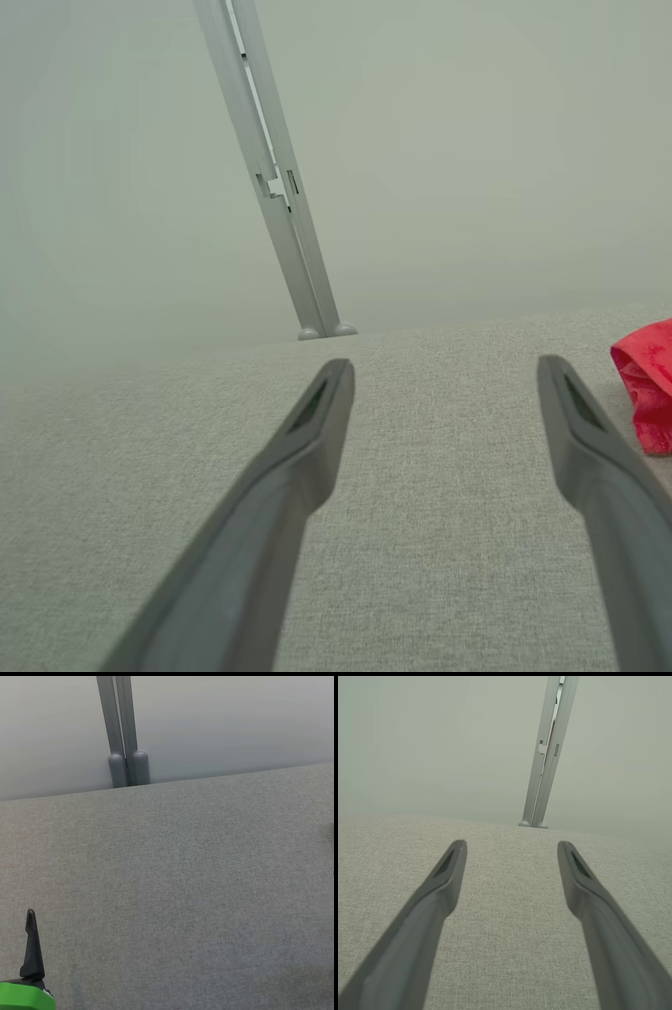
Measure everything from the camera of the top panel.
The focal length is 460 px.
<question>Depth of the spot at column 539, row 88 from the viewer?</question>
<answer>22.6 inches</answer>
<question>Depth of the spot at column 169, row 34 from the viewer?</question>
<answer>26.5 inches</answer>
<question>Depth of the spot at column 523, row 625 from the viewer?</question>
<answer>7.4 inches</answer>
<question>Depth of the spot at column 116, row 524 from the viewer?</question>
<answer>12.5 inches</answer>
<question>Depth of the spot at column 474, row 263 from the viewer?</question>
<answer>27.9 inches</answer>
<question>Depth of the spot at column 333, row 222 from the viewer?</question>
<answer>29.0 inches</answer>
